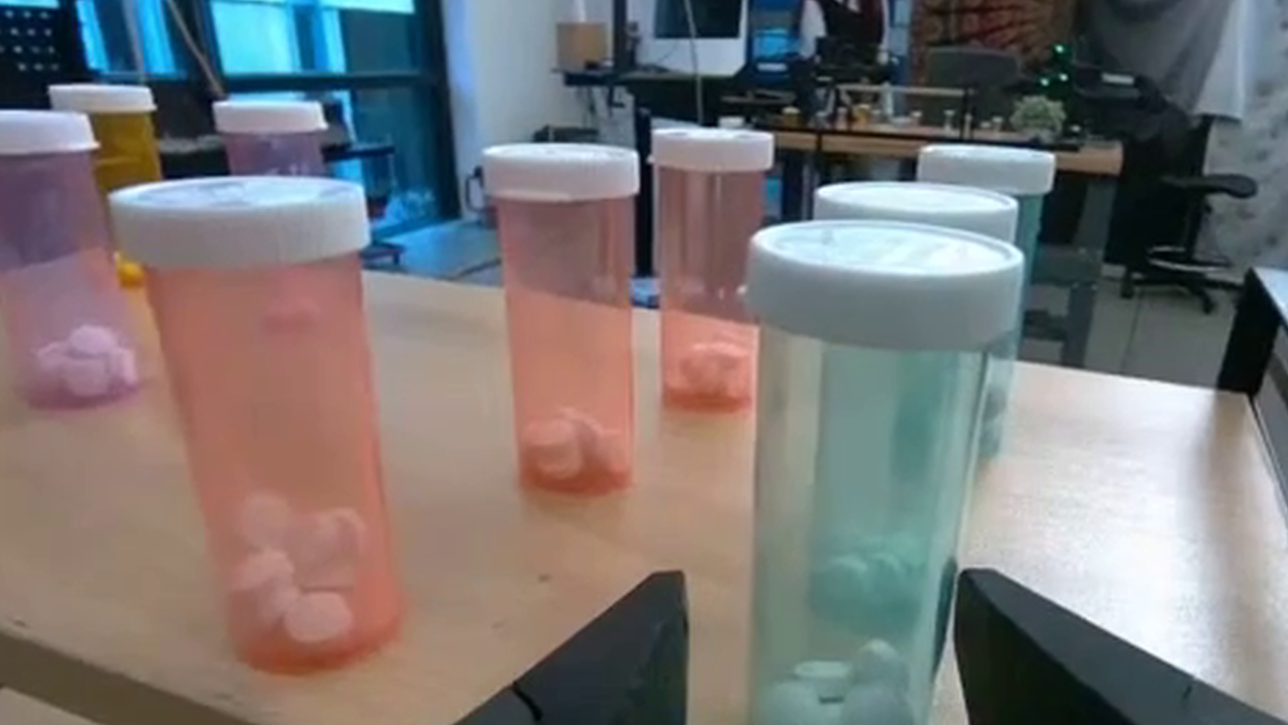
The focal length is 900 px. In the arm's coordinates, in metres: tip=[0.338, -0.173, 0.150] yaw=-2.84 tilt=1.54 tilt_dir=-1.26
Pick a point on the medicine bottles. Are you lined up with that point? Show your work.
Medicine bottles: pixel (878, 503)
Where the gripper would land if it went straight down: (837, 602)
Error right in the image ~ 0.002 m
Error up in the image ~ -0.014 m, ignoring height (the point only appears above the landing spot because of the viewpoint)
Image right, in the arm's axes = (cos(yaw), sin(yaw)) = (cos(-2.84), sin(-2.84)) = (-0.955, -0.297)
Image up, in the arm's axes = (-sin(yaw), cos(yaw)) = (0.297, -0.955)
Move = error right * image right + error up * image up = 0.002 * (-0.955, -0.297) + (-0.014) * (0.297, -0.955) = (-0.006, 0.013) m
Target = tip + move = (0.338, -0.173) + (-0.006, 0.013) = (0.332, -0.160) m
Length of the move = sqrt((-0.006)**2 + 0.013**2) = 0.014 m
Lined up (within 0.02 m)? 0.014 < 0.02, so yes
